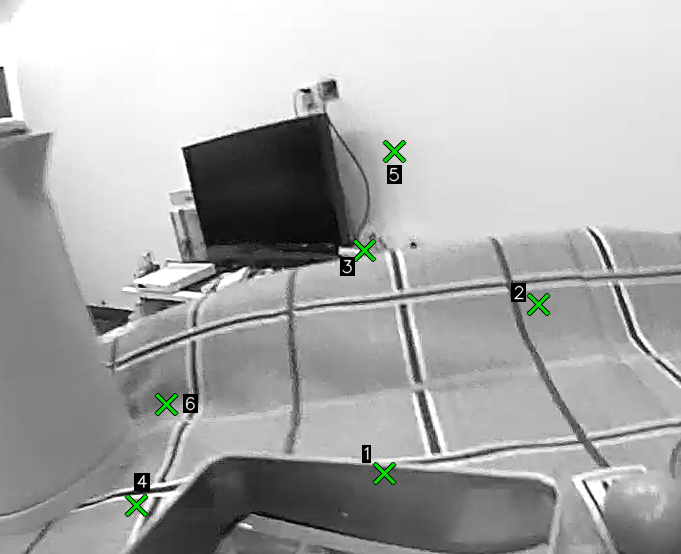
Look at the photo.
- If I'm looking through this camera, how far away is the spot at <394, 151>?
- 178.7 cm
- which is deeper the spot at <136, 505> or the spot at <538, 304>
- The spot at <538, 304>
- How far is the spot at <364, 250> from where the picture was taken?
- 185.2 cm
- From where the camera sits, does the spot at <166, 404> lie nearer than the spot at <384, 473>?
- Nope
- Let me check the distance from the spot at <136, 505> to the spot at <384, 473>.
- 16.0 cm
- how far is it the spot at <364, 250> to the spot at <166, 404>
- 147.2 cm
